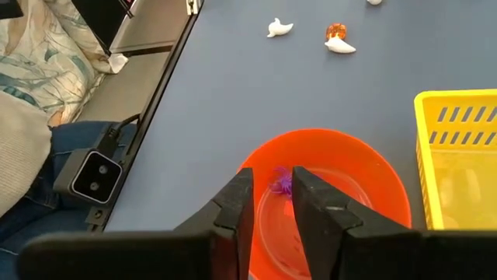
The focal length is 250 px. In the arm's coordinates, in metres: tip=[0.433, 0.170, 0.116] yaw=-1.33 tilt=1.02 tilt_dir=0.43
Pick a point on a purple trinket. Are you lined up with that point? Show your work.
Purple trinket: at (281, 184)
Going straight down, the gripper lands at: (301, 245)
Error right in the image ≈ -0.011 m
Error up in the image ≈ 0.048 m
Image right, in the arm's axes = (cos(yaw), sin(yaw)) = (cos(-1.33), sin(-1.33)) = (0.238, -0.971)
Image up, in the arm's axes = (-sin(yaw), cos(yaw)) = (0.971, 0.238)
Move = error right × image right + error up × image up = -0.011 × (0.238, -0.971) + 0.048 × (0.971, 0.238) = (0.044, 0.022) m
Goal = tip + move = (0.433, 0.170) + (0.044, 0.022) = (0.477, 0.192) m
Length of the move = √(0.044² + 0.022²) = 0.049 m
Lined up (within 0.02 m)? 0.049 ≥ 0.02, so no
